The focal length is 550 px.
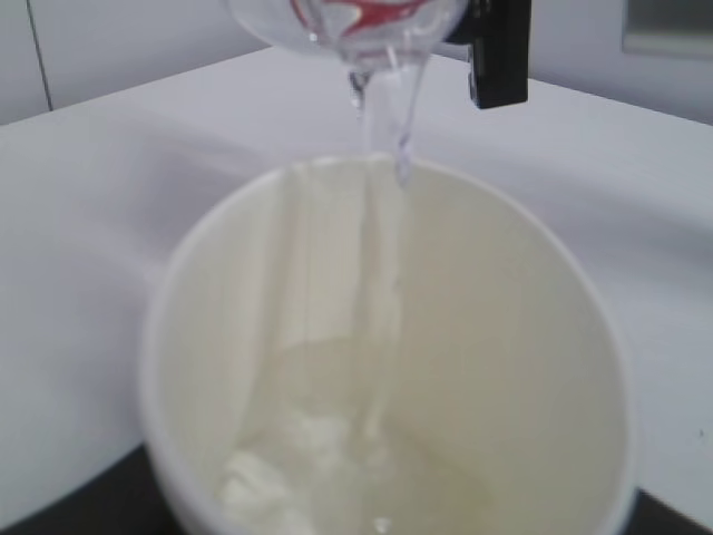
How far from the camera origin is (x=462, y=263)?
117 millimetres

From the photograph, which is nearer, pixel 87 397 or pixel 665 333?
pixel 87 397

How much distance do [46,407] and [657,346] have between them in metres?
0.246

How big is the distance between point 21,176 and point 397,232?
0.273m

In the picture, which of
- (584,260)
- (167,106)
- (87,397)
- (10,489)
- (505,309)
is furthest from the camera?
(167,106)

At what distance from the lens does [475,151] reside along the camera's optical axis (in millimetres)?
410

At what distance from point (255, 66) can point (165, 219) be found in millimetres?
278

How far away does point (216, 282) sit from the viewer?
0.099m

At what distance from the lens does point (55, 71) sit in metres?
0.386

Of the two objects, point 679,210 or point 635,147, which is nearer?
point 679,210

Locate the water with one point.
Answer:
(378, 323)

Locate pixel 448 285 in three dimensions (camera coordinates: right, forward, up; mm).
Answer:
(20, 122, -8)

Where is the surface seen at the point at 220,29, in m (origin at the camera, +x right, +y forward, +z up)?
(-0.126, 0.507, 0.202)

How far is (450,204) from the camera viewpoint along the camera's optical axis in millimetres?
115

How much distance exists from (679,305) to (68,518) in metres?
0.285

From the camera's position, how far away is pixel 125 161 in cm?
33.7

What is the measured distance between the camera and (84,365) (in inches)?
7.99

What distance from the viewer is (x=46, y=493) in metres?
0.162
